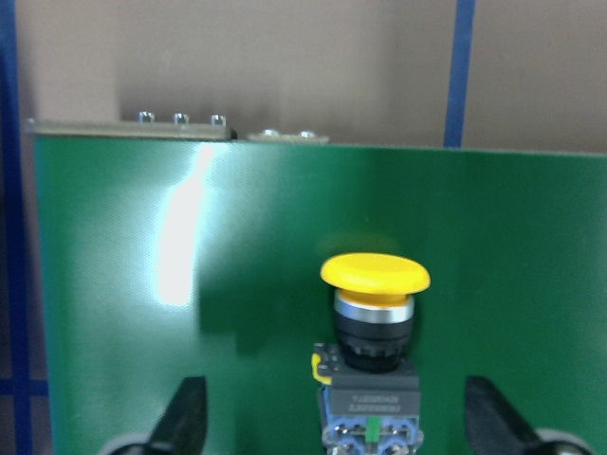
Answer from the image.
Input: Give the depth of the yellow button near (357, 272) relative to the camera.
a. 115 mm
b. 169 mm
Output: b.
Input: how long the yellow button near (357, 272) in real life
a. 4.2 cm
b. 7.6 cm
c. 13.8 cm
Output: a.
